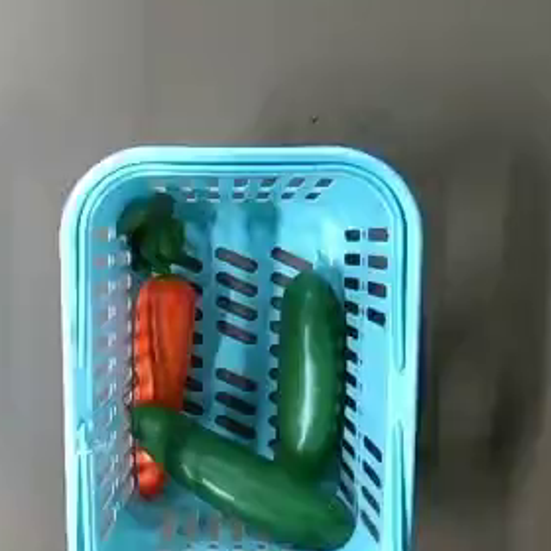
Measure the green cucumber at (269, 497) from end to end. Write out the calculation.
Physical size ≈ 16.5 cm
Opposite edges: (132, 426), (348, 538)
Apparent size = √((348 − 132)² + (538 − 426)²) = 243 px
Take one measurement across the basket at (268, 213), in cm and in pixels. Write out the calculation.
Physical size ≈ 19.8 cm
Opposite edges: (63, 387), (416, 387)
Apparent size = 416 − 63 = 353 px
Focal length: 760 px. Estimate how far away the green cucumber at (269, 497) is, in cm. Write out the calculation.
Depth = focal length × physical size / apparent size = 760 × 16.5 / 243 = 51.6 cm
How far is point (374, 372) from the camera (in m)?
0.48
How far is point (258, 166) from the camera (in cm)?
41.8
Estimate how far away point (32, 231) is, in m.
0.57
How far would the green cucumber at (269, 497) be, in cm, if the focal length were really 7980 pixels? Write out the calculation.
Depth = focal length × physical size / apparent size = 7980 × 16.5 / 243 = 541.9 cm
